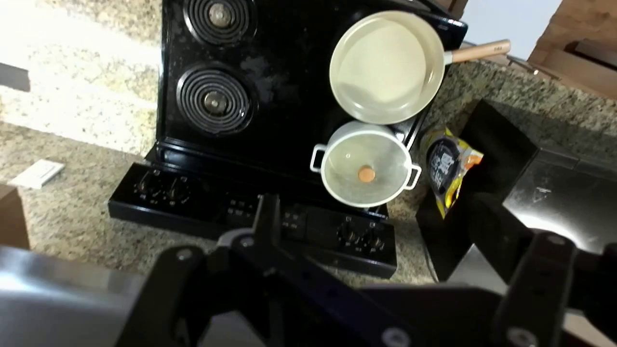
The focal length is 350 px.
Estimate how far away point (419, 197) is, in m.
1.14
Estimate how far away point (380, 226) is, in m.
1.01
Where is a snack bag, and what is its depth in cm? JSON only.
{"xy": [453, 157], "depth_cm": 87.0}
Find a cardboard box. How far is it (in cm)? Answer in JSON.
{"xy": [13, 230], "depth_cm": 57.1}
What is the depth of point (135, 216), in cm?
86.2
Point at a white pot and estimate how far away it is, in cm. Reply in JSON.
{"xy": [367, 167], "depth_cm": 90.3}
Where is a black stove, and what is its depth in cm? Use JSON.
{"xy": [249, 110], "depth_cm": 90.9}
